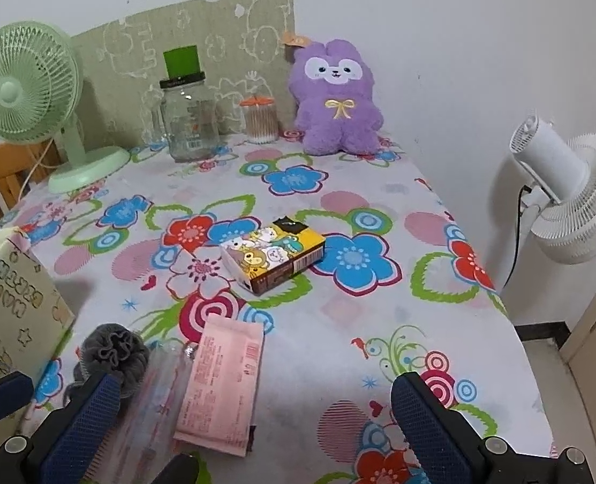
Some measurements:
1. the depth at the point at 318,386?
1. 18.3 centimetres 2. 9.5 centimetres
1
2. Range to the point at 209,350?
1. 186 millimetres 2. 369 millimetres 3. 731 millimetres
1
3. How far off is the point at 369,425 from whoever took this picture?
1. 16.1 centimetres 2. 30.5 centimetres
1
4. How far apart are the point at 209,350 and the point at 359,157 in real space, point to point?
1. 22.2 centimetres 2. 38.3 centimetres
2
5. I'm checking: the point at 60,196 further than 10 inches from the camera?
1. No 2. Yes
2
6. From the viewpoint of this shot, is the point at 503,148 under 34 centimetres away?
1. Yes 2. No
2
